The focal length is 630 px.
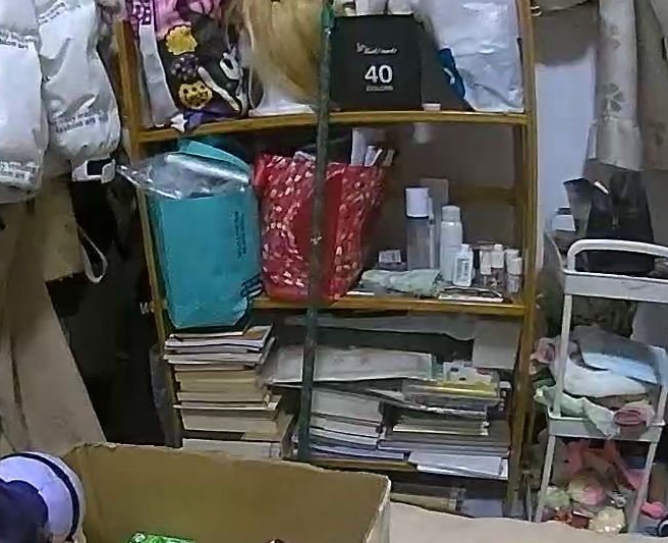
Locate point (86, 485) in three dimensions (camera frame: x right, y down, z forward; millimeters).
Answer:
(-192, 160, 437)

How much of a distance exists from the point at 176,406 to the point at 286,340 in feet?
0.832

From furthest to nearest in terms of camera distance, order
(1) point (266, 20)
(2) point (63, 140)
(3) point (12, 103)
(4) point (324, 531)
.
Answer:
1. (1) point (266, 20)
2. (2) point (63, 140)
3. (3) point (12, 103)
4. (4) point (324, 531)

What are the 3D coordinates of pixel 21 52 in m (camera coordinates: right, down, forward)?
(-0.442, -0.354, 0.821)

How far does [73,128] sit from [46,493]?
766 mm

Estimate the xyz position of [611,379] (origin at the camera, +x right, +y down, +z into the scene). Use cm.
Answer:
(44.0, 14.7, 91.5)

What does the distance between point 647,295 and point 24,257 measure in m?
1.036

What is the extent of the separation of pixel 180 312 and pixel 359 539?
785 mm

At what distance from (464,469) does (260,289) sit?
501 mm

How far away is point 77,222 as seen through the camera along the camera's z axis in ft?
3.782

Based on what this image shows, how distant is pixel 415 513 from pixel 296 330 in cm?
67.1

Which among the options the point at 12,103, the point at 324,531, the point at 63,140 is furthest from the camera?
the point at 63,140

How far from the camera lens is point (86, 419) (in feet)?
3.671

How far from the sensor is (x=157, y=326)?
1.155 m

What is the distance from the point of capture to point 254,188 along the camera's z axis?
1069 mm

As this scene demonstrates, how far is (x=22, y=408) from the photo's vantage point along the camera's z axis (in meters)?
1.101

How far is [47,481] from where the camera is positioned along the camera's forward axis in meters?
0.333

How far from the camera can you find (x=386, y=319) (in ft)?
3.739

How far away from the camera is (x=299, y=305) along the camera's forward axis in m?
1.098

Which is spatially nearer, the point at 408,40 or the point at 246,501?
the point at 246,501

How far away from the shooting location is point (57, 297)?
112.3 centimetres

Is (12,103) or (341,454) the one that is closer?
(12,103)
